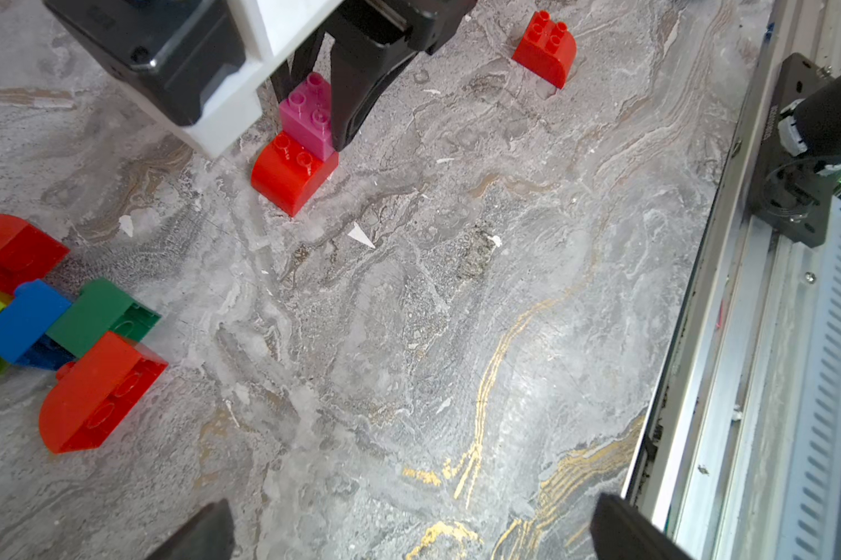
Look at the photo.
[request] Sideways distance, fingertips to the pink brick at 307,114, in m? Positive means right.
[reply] -0.056
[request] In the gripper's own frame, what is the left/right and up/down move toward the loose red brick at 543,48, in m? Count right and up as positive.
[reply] 0.101, 0.121
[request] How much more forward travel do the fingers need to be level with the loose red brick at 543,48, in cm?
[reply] 27.7
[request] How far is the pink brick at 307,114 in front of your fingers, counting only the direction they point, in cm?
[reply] 15.9
